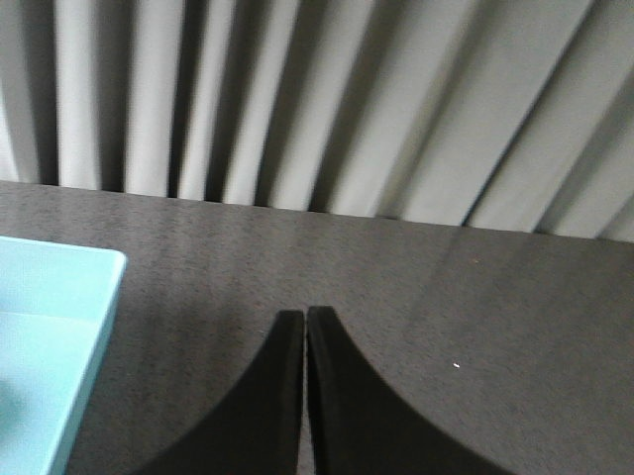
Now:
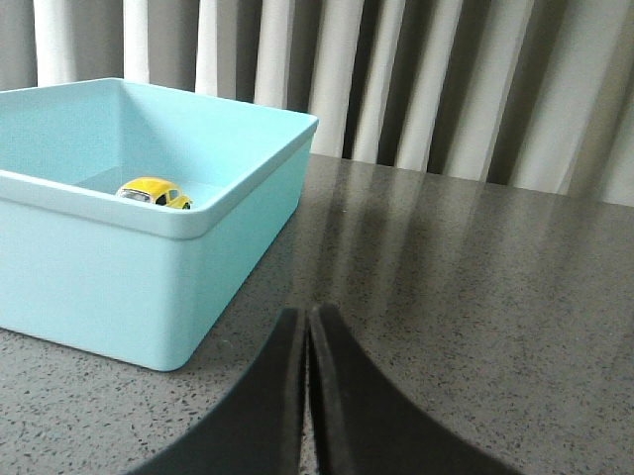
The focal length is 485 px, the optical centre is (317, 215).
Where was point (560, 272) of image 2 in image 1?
hidden
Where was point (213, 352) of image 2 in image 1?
out of view
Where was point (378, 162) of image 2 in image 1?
[206, 198]
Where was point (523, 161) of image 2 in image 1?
[340, 194]
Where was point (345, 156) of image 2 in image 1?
[171, 194]
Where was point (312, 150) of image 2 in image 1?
[135, 190]
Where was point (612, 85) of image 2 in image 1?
[414, 134]
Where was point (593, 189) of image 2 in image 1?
[397, 210]
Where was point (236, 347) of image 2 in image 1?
out of view
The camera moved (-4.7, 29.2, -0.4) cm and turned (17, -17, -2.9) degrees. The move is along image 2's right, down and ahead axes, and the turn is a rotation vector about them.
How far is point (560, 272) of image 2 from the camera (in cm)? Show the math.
Match in image 1: hidden, so can't triangulate
Depth by eye ~ 47.9 cm
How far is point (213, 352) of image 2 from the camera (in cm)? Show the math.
Match in image 1: out of view, so can't triangulate
Depth by eye ~ 29.4 cm
